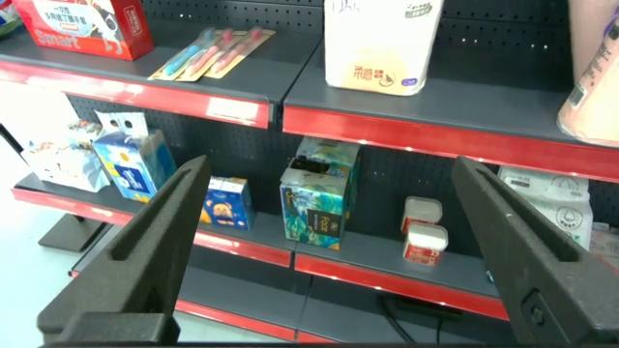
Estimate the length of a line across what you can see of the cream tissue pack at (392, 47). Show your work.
True span ~ 15.3 cm
Opposite edges: (325, 47), (431, 47)
Span in the image = 431 - 325 = 106 px
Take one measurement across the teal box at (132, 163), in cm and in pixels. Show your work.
True span ~ 15.8 cm
Opposite edges: (112, 176), (165, 144)
Span in the image = sqrt((165 - 112)**2 + (176 - 144)**2) = 62 px
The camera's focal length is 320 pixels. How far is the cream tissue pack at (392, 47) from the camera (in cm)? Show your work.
Depth = focal length * true span / span in the image = 320 * 15.3 / 106 = 46.2 cm
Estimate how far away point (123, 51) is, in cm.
56.8
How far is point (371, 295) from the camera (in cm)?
103.2
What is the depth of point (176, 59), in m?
0.554
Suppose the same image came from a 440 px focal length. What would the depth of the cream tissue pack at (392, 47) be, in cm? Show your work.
Depth = focal length * true span / span in the image = 440 * 15.3 / 106 = 63.5 cm
